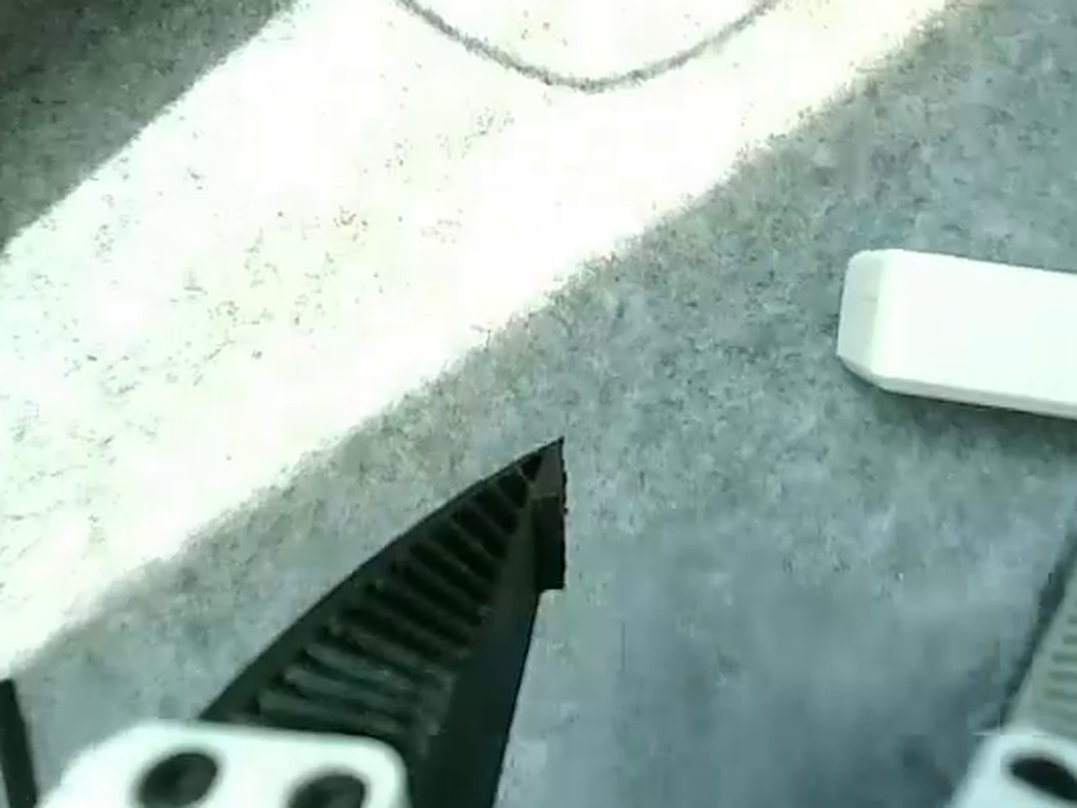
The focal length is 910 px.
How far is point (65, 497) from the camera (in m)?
0.192
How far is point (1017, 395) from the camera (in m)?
0.134
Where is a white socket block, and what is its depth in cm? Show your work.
Location: (1027, 337)
Edges: (1033, 412), (1061, 273)
Size in the image = sqrt((1061 - 1033)^2 + (412 - 273)^2) = 142 px
True size: about 2.1 cm
Distance = focal length * true size / size in the image = 910 * 2.1 / 142 = 13.5 cm
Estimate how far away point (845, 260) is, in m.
0.167
